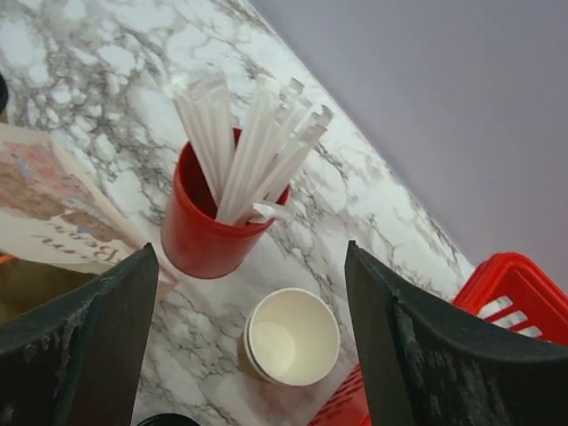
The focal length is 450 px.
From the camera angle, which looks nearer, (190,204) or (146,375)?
(190,204)

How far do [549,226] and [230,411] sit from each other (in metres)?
0.43

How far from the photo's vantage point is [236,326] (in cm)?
50.2

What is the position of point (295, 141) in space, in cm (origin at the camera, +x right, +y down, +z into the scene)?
(0.9, -6.0, 37.9)

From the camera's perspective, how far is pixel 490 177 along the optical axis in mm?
571

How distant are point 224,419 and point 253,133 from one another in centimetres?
29.0

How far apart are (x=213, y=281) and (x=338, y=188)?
226 mm

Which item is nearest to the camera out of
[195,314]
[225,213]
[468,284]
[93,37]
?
[468,284]

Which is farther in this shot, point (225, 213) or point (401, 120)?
point (401, 120)

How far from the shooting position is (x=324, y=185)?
625 mm

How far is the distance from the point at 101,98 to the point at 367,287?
0.54 m

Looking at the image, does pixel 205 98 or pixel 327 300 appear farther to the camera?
pixel 327 300

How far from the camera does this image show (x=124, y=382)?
0.11 metres

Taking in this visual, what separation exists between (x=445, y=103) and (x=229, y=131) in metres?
0.31

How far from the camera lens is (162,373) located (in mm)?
457

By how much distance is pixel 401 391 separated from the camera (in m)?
0.09

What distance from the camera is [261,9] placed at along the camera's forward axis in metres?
0.73

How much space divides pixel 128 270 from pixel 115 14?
0.63 meters

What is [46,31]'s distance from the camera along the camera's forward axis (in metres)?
0.58

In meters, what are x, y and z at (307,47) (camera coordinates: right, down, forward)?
(0.038, -0.261, 0.699)

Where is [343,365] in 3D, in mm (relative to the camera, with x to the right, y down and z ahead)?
(68, 175, 523)

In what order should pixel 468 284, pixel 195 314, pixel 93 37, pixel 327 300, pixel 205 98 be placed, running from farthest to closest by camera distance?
pixel 93 37 → pixel 327 300 → pixel 195 314 → pixel 205 98 → pixel 468 284

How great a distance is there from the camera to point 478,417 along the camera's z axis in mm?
60
